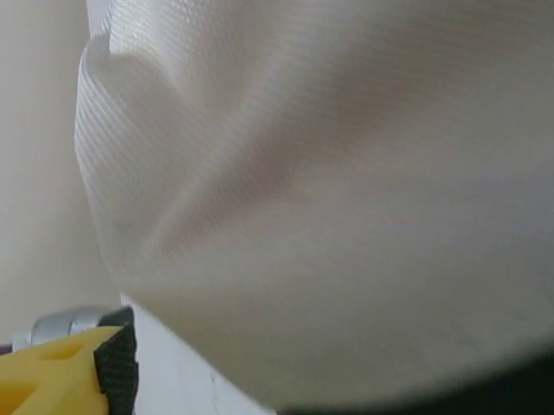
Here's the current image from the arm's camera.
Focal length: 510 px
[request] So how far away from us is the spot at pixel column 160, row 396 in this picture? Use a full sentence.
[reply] The spot at pixel column 160, row 396 is at a depth of 49.3 cm.
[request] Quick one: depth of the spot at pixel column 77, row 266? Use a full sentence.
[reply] The camera is separated from the spot at pixel column 77, row 266 by 59.4 cm.
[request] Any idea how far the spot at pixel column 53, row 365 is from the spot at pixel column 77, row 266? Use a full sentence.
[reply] The spot at pixel column 77, row 266 lies at a distance from the spot at pixel column 53, row 365 of about 55.5 cm.
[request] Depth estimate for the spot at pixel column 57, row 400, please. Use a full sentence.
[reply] The distance from the camera to the spot at pixel column 57, row 400 is 6.8 cm.
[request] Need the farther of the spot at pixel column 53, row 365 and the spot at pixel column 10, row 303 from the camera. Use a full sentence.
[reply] Out of the spot at pixel column 53, row 365 and the spot at pixel column 10, row 303, the one further from the camera is the spot at pixel column 10, row 303.
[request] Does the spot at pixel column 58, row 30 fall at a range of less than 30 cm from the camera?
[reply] No.
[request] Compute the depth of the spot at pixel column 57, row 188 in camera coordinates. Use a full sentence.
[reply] The z-distance from the camera to the spot at pixel column 57, row 188 is 57.4 cm.
